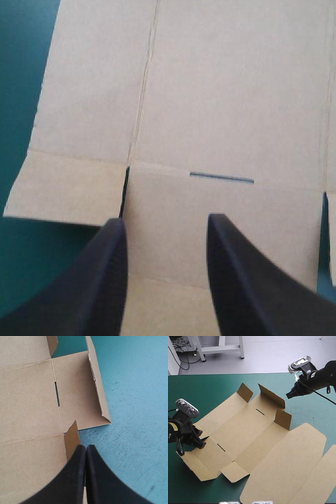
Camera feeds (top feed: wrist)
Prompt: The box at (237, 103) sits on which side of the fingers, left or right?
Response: The box at (237, 103)? right.

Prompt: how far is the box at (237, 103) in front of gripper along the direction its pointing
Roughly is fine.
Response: Roughly 0.23m ahead of the tips.

